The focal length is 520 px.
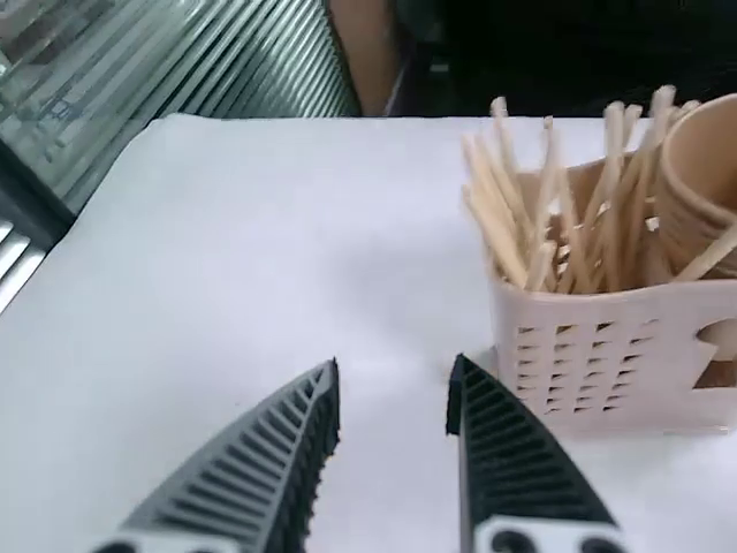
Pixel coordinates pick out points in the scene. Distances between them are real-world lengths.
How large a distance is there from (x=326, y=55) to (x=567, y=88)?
0.515 metres

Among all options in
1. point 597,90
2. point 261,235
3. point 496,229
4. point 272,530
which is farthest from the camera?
point 597,90

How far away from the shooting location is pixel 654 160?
0.662ft

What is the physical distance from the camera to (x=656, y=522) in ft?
0.903

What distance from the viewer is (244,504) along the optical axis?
0.085 metres

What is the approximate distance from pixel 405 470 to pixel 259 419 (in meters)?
0.235

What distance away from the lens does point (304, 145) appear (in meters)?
0.532

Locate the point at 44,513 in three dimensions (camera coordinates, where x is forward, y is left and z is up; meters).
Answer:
(0.350, 0.219, -0.159)

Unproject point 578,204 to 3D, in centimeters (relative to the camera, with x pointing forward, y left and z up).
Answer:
(24.9, -10.0, 3.5)

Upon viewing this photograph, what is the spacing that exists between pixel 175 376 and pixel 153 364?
0.025 meters

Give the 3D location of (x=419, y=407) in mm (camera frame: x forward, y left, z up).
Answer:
(340, -34, -85)

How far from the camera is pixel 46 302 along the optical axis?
0.471m

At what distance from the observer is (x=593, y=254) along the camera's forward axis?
237 mm

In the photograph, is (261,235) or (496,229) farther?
(261,235)

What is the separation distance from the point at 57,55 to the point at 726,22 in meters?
0.712

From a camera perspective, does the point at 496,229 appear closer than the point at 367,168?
Yes

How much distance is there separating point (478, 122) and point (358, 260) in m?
0.191

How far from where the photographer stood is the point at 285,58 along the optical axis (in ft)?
2.967

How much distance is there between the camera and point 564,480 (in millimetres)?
88

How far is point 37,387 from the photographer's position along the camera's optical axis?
0.415 metres

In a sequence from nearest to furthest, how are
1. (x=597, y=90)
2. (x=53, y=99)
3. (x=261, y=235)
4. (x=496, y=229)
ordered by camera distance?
(x=496, y=229) < (x=261, y=235) < (x=53, y=99) < (x=597, y=90)

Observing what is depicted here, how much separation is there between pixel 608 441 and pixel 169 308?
1.122ft
